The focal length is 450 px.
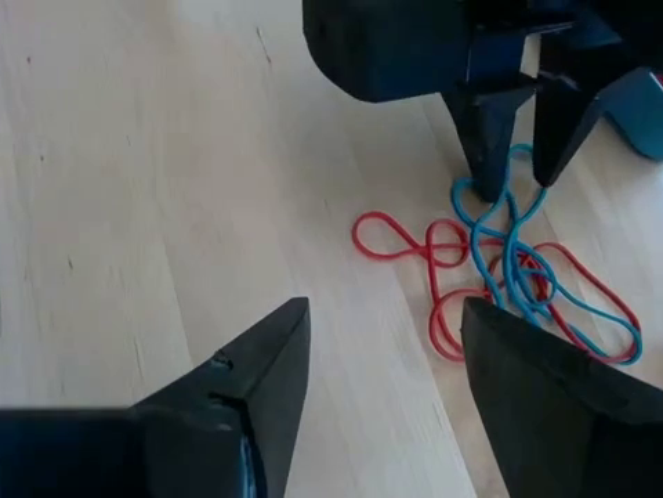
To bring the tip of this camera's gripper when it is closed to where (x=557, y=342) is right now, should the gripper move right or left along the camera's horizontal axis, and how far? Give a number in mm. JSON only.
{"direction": "right", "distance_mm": 27}

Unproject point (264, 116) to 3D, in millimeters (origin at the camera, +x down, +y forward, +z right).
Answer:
(-63, 215, -32)

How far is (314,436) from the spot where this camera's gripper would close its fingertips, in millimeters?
86

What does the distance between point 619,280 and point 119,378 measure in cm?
24.2

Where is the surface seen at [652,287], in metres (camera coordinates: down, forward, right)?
(0.021, 0.237, 0.174)

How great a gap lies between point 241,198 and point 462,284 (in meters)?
0.109

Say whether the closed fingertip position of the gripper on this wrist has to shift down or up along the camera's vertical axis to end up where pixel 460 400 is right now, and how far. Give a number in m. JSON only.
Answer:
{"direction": "down", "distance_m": 0.046}

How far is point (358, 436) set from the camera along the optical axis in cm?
17.7

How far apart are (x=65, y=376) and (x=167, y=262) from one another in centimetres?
5.4

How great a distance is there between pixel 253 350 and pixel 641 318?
23.3 cm

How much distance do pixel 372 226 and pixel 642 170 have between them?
0.598 feet

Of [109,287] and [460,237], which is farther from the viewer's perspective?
[460,237]

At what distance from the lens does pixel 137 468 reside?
3.7cm

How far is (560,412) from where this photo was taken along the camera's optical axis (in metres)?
0.066

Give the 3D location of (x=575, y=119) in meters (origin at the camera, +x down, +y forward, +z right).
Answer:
(-0.059, 0.201, 0.112)

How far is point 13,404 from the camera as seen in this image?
15.5cm

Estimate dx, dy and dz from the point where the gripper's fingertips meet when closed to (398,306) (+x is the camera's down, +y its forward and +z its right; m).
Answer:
(0.007, 0.090, 0.016)

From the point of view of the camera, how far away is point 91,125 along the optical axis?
0.194 metres

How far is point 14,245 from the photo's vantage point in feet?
0.563

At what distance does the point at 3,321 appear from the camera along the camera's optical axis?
162 mm

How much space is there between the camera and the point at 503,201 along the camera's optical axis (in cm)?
23.1

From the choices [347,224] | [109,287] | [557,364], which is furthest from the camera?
[347,224]

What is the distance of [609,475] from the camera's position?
0.056 m

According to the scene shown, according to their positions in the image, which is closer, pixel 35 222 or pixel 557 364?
pixel 557 364

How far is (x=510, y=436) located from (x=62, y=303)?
6.28 inches

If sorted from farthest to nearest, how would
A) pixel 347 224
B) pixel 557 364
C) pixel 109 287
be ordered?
pixel 347 224, pixel 109 287, pixel 557 364

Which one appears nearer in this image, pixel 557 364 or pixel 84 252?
pixel 557 364
